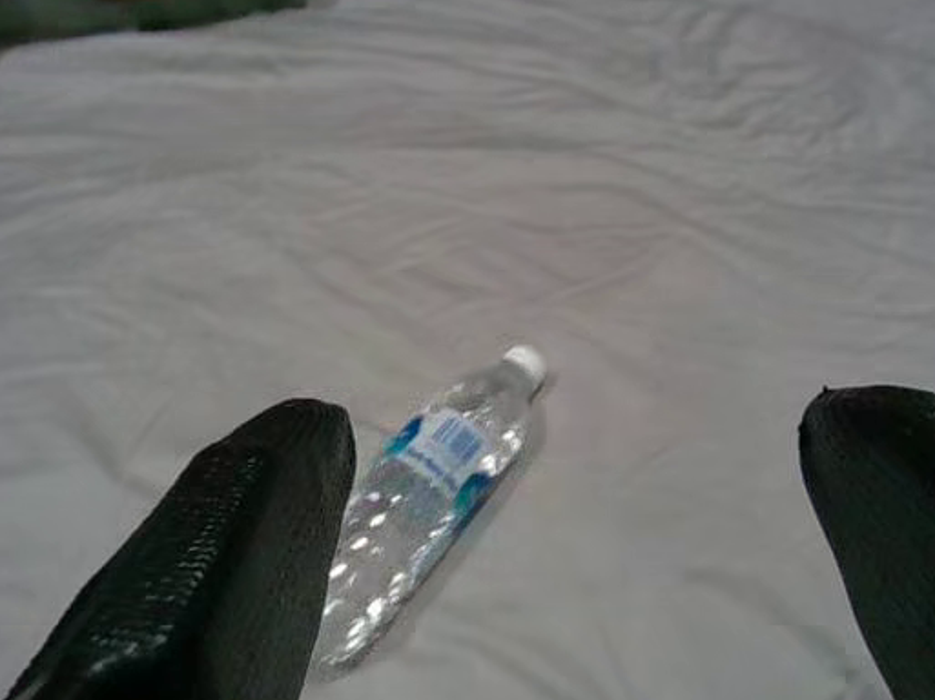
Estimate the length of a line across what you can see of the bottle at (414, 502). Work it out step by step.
Physical span ≈ 5.7 cm
Edges: (370, 468), (458, 536)
Apparent span = sqrt((458 - 370)^2 + (536 - 468)^2) = 111 px
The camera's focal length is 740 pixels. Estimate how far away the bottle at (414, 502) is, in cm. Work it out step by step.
Distance from the camera = focal length * physical span / apparent span = 740 * 5.7 / 111 = 38.0 cm
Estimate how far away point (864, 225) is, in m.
0.53
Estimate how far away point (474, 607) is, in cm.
34.7
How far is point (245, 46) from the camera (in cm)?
80.2
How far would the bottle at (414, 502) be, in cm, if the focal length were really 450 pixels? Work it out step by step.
Distance from the camera = focal length * physical span / apparent span = 450 * 5.7 / 111 = 23.1 cm
